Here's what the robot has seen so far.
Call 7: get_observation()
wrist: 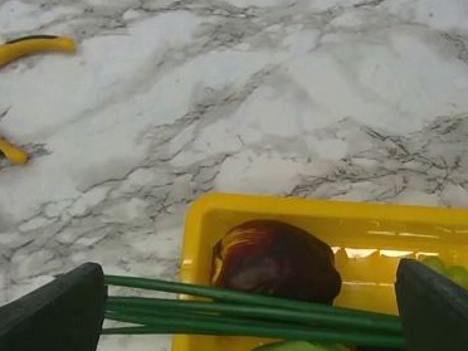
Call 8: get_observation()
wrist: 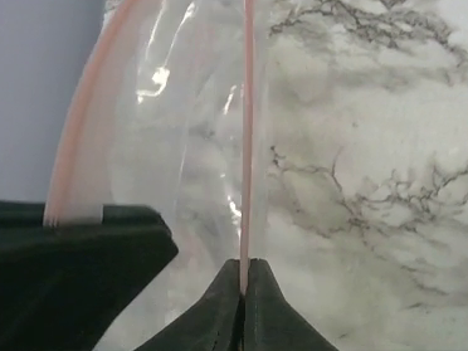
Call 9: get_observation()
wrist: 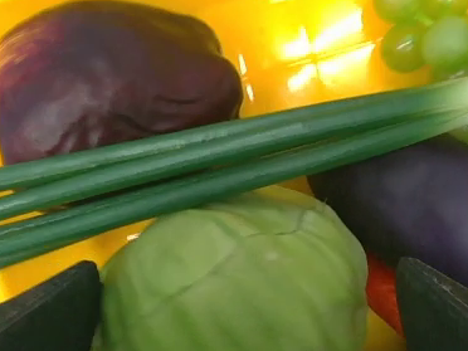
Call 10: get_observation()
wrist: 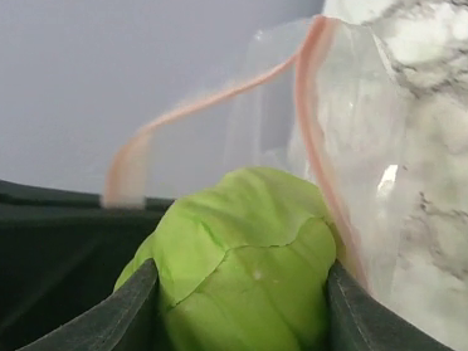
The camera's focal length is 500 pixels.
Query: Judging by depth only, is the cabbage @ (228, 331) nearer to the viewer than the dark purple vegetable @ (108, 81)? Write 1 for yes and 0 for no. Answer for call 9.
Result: 1
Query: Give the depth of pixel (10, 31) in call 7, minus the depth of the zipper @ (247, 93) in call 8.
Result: 0.096 m.
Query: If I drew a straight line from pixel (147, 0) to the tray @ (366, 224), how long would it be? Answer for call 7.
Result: 0.274 m.
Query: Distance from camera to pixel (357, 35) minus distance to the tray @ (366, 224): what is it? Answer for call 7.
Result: 0.087 m.
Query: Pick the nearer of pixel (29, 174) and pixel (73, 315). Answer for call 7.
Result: Pixel (73, 315).
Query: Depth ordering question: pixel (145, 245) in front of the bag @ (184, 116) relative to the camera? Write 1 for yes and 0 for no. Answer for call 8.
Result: 1
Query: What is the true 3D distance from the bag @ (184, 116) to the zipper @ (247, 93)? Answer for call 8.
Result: 0.053 m.
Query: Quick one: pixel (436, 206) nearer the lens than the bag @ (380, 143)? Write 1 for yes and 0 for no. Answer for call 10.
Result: 1
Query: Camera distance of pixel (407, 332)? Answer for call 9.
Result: 0.135 m.
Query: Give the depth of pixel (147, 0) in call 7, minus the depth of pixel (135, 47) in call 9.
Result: 0.288 m.
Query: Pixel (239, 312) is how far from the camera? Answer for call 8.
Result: 0.101 m.
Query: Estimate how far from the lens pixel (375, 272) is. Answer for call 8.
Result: 0.284 m.
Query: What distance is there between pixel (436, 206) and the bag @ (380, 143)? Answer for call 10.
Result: 0.083 m.
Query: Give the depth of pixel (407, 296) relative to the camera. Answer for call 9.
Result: 0.135 m.
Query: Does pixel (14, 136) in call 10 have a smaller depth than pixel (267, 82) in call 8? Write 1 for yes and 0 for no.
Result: 0
